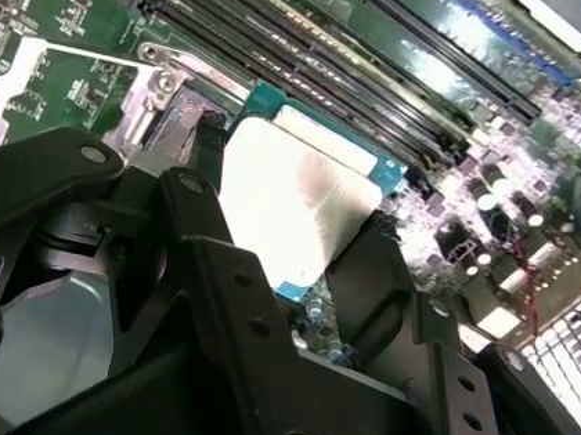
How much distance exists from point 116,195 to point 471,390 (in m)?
0.073

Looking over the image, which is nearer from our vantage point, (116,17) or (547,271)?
(116,17)

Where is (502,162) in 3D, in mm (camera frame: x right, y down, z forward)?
(94, -25, 253)

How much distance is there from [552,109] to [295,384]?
8.43 inches

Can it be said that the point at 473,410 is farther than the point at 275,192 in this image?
No

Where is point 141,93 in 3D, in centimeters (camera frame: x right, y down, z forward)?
(-6.1, -5.1, 22.3)

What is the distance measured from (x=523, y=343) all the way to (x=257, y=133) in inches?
7.43

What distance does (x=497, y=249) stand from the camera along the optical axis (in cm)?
27.3

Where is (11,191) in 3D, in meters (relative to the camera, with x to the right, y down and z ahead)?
(-0.043, -0.004, 0.081)

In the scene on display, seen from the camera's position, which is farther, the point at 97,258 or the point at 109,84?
the point at 109,84

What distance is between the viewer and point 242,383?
6.6cm

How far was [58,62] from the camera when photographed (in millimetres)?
224

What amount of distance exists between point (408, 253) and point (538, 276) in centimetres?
6.0

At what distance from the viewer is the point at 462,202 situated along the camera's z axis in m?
0.263

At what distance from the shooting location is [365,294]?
138mm

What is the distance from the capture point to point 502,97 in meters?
0.231

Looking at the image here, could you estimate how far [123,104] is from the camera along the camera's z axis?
8.69 inches

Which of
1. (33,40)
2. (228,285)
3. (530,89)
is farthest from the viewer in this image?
(530,89)

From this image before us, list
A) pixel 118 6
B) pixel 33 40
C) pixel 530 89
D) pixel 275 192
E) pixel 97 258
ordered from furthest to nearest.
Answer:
pixel 530 89, pixel 118 6, pixel 33 40, pixel 275 192, pixel 97 258

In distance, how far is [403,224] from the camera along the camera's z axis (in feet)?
0.879

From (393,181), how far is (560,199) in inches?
5.98

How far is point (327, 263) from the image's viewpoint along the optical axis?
0.157m

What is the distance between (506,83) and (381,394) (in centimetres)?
18.2
